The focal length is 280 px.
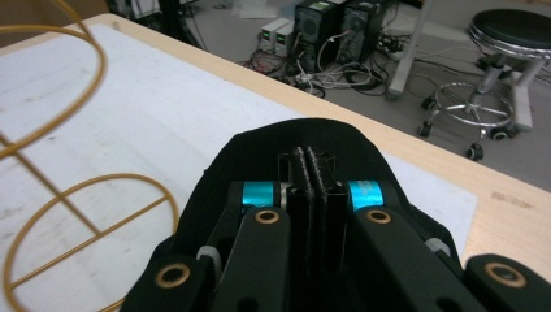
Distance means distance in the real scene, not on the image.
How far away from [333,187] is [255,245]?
32 millimetres

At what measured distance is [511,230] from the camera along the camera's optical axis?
0.311m

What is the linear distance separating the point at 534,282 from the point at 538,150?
5.490 feet

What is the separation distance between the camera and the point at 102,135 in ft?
1.267

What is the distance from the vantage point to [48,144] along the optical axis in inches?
14.74

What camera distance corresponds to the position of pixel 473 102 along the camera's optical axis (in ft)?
4.133

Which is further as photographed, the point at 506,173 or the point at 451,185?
the point at 506,173

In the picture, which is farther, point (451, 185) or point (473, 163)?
point (473, 163)

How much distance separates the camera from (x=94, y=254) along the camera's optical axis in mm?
274

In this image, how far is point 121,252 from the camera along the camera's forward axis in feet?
0.902

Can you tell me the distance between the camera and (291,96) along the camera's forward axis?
1.556ft

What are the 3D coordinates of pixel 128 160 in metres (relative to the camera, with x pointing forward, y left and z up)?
(0.356, 0.187, -0.006)

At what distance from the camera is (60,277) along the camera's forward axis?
0.259 metres

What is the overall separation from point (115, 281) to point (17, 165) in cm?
22.3

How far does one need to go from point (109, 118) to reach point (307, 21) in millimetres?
1332

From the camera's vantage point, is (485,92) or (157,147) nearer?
(157,147)

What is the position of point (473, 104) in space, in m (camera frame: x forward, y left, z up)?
(1.250, -0.883, 0.227)

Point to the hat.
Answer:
(260, 156)
